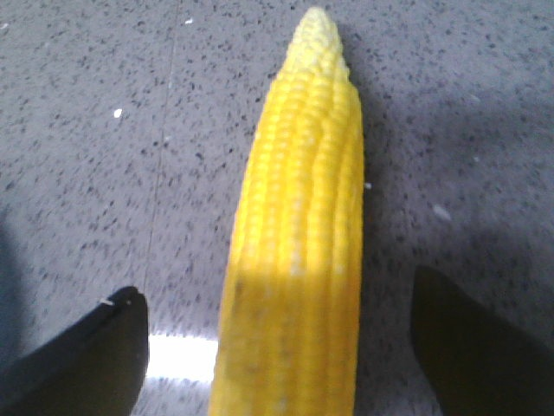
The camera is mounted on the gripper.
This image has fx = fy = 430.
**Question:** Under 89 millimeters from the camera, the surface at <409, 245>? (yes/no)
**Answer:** No.

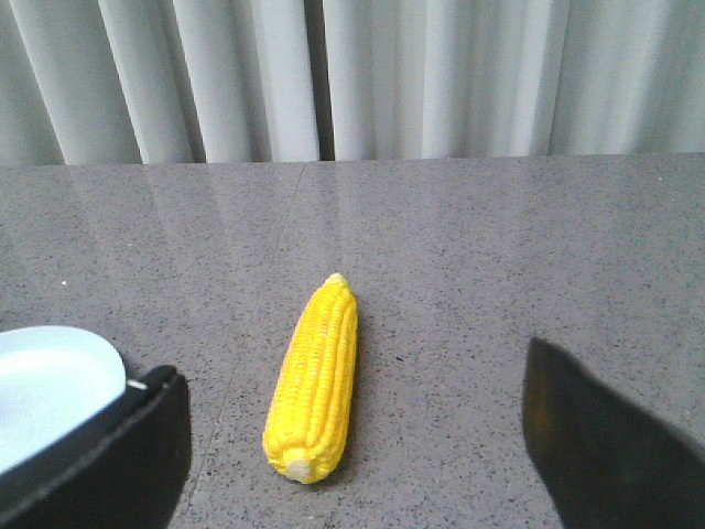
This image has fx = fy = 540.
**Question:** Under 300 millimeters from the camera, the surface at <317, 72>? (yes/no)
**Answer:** No.

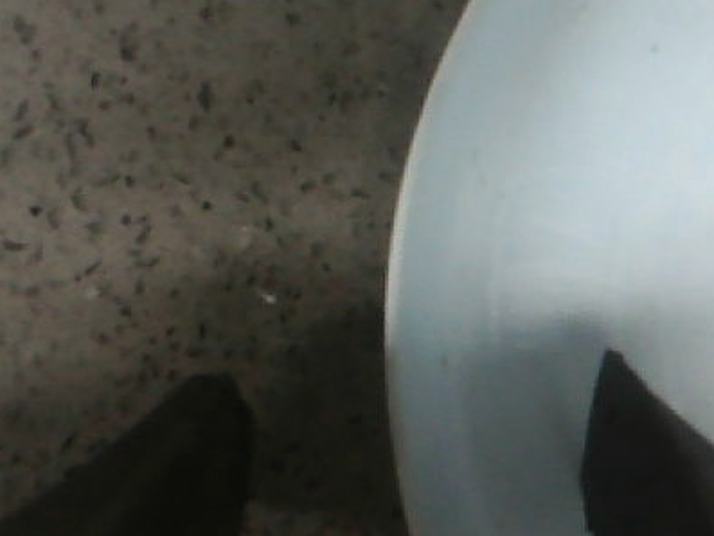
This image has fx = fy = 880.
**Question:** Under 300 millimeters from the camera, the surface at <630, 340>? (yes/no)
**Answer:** Yes.

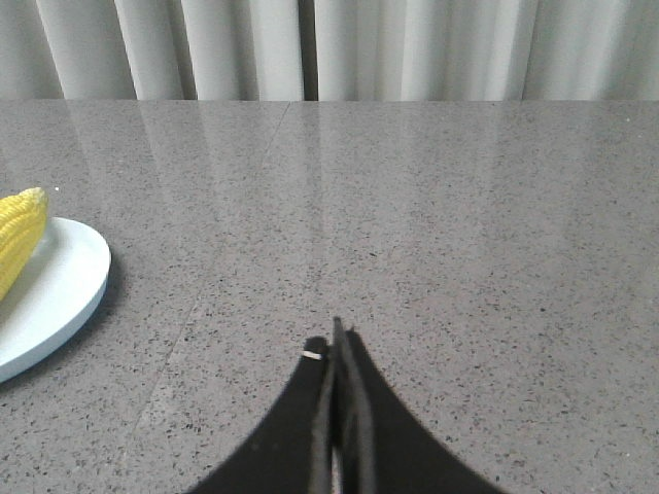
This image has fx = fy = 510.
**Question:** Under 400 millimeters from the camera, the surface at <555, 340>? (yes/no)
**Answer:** Yes.

